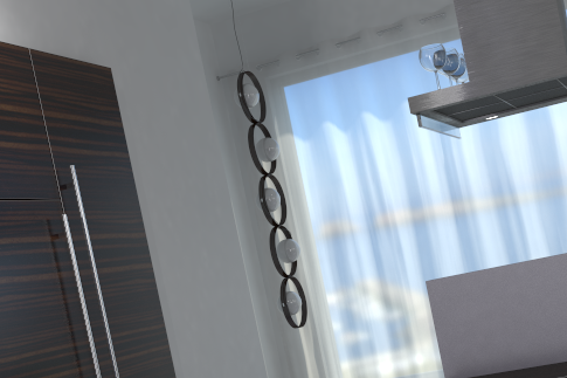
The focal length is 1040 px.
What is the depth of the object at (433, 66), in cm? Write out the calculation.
Opposite edges: (441, 44), (436, 88)
Real span ≈ 20.1 cm
Span in pixels = √((441 − 436)² + (88 − 44)²) = 44 px
Distance from the camera = focal length × real span ÷ span in pixels = 1040 × 20.1 ÷ 44 = 475.1 cm
